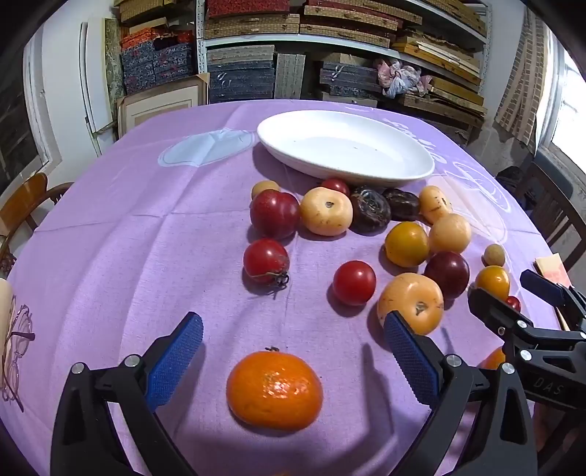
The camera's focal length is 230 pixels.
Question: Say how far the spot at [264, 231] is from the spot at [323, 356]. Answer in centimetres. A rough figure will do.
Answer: 10 centimetres

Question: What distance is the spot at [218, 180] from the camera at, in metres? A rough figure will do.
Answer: 0.25 metres

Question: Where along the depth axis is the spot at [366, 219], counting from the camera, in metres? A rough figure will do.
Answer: 0.19 metres

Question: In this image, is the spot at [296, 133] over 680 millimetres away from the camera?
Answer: no

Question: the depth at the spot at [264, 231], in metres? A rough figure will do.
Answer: 0.17 metres

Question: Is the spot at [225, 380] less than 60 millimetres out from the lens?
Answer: no

